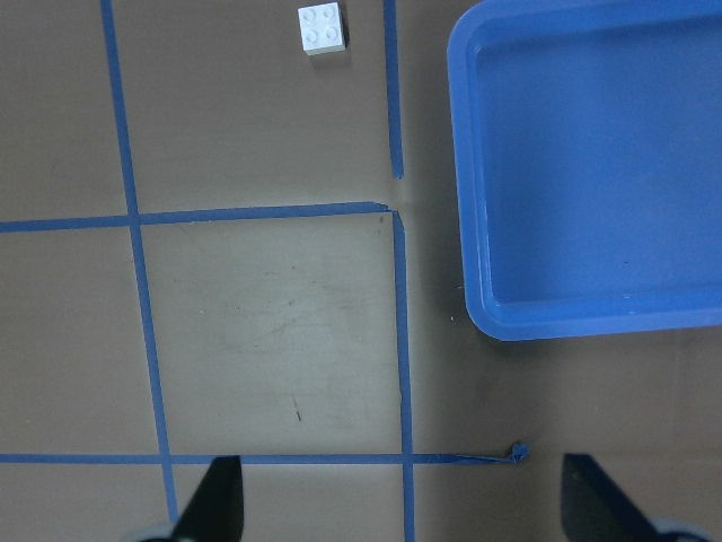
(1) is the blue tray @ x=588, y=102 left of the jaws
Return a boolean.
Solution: false
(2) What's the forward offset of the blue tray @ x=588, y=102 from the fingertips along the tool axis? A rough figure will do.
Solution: approx. 29 centimetres
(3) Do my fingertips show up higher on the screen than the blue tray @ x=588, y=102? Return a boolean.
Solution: false
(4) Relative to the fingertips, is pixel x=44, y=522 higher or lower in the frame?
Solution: lower
